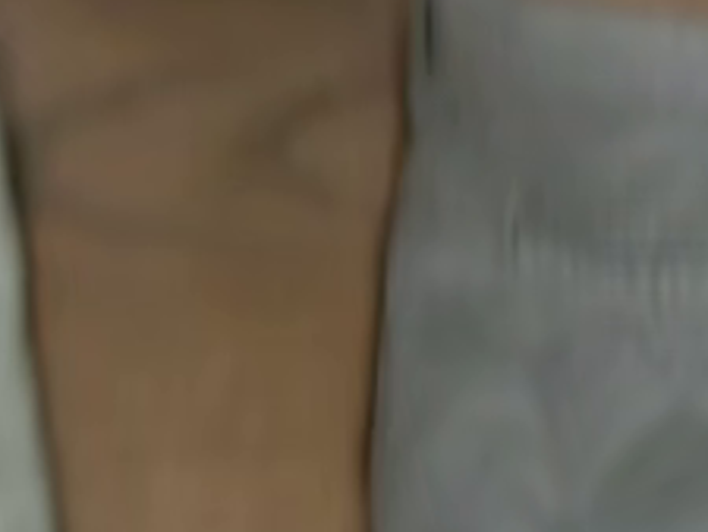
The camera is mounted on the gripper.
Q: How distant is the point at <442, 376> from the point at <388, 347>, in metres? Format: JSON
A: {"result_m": 0.021}
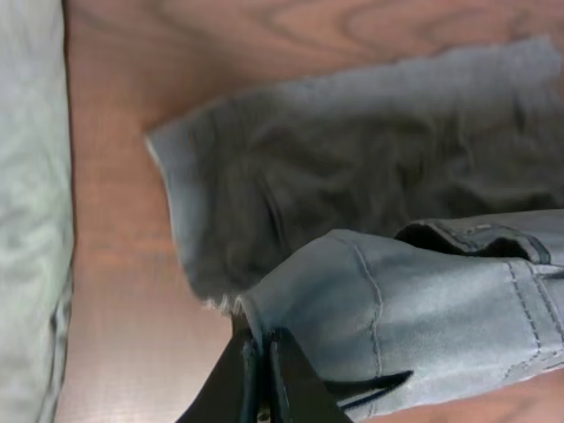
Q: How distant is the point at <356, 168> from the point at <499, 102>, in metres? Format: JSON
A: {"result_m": 0.219}
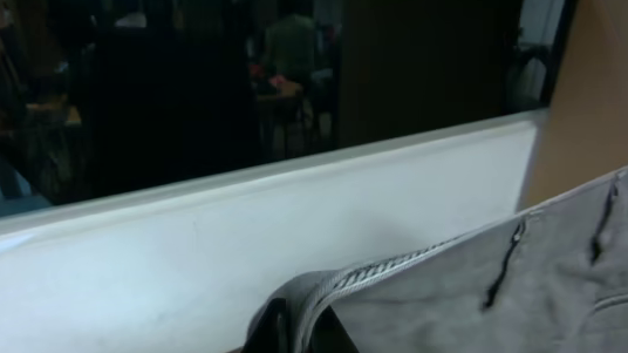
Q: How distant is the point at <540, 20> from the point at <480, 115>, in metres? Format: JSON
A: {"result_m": 0.245}
